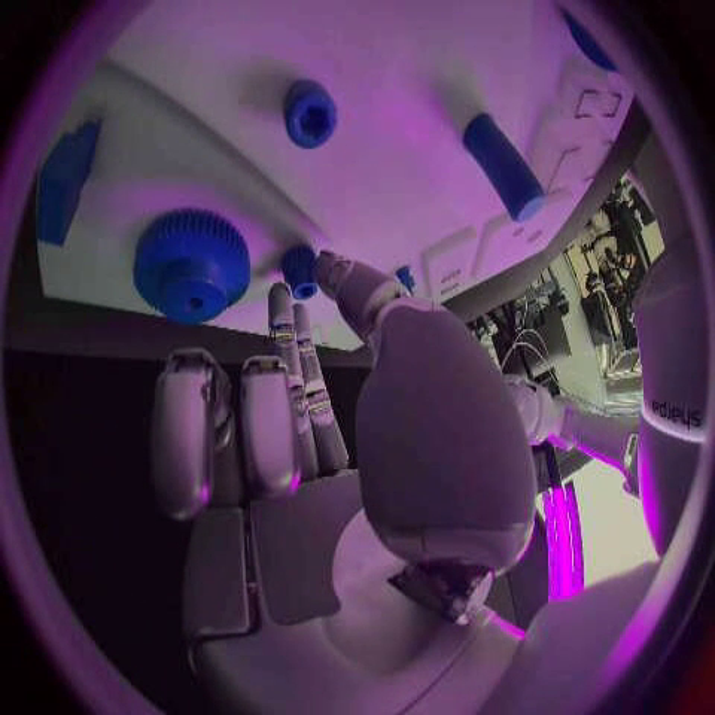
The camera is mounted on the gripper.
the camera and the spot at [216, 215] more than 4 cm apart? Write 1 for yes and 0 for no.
1
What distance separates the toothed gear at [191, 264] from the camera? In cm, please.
Depth: 7 cm.
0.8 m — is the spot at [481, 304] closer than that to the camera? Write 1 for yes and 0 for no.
1
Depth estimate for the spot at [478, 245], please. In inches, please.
6 in.
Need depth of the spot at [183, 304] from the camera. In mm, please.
Looks like 77 mm.
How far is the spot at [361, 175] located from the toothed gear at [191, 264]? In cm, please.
Approximately 8 cm.
